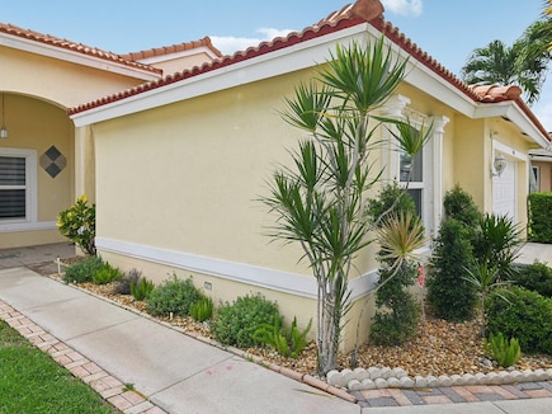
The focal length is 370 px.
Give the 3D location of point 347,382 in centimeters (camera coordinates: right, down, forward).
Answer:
(71, 183, 406)

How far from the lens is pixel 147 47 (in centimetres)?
1288

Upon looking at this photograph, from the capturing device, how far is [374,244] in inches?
210

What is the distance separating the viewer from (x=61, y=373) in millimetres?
3934

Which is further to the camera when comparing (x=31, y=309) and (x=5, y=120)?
(x=5, y=120)

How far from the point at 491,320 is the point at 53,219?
12360 mm

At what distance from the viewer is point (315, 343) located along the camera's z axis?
493 centimetres

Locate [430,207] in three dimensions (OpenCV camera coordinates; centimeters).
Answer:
(275, -1, 710)

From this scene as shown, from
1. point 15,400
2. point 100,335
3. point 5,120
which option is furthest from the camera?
point 5,120

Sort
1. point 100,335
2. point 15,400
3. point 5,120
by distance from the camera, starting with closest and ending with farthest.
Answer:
point 15,400 → point 100,335 → point 5,120

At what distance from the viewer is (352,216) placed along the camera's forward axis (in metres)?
4.04

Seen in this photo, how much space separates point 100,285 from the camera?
739 centimetres

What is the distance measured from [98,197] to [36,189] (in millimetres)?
4932

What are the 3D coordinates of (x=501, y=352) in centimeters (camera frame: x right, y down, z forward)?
(269, 174, 494)

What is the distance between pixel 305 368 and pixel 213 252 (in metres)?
2.33

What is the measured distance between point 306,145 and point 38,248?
10.8 m

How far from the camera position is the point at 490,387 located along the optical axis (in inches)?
170

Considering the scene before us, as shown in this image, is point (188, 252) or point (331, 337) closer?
point (331, 337)

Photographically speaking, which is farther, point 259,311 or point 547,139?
point 547,139

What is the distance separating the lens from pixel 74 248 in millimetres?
11193

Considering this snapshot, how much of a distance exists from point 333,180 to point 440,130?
3.63 m

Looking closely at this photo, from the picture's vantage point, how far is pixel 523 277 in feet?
22.6

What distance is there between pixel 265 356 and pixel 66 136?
11379mm
